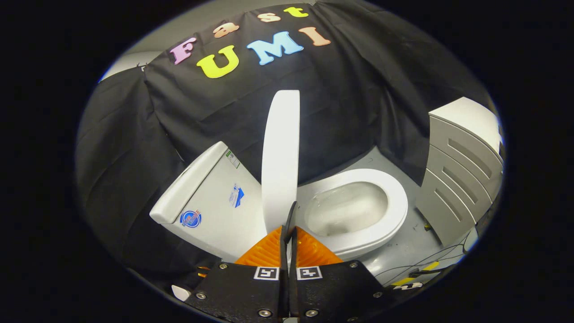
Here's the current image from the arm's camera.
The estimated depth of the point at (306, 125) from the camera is 103.5 centimeters.
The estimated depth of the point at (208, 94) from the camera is 80.6 centimeters.
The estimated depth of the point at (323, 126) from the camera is 105.6 centimeters.
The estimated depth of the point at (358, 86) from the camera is 94.0 centimeters.
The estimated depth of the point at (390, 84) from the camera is 66.0 centimeters.
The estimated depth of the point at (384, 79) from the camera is 68.1 centimeters.
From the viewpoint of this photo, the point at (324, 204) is 53.0 centimeters away.
